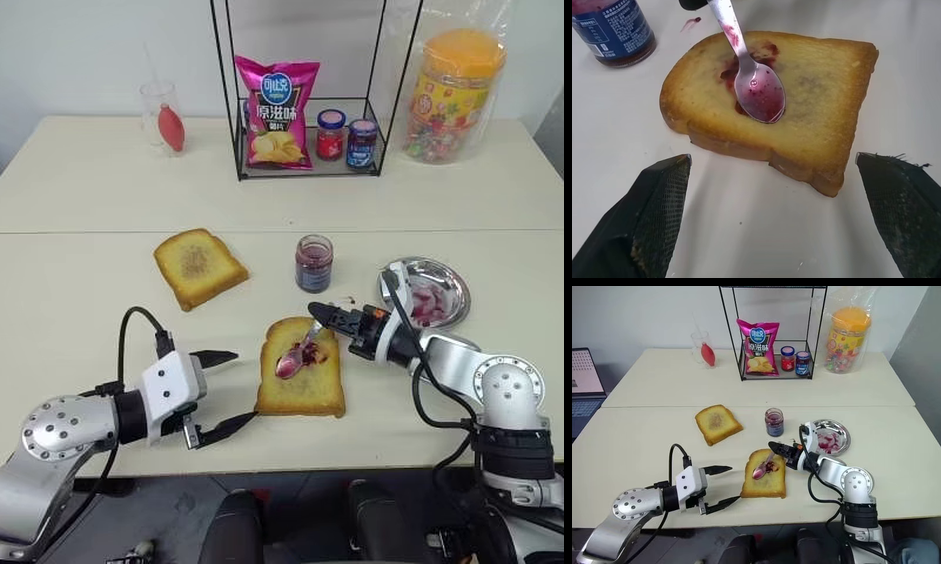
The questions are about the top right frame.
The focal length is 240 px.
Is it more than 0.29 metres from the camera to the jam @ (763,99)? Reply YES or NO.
NO.
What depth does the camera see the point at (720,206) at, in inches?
5.3 inches.
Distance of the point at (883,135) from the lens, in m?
0.146 metres.
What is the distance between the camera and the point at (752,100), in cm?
13.8 centimetres.
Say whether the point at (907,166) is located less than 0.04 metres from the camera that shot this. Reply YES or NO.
NO.
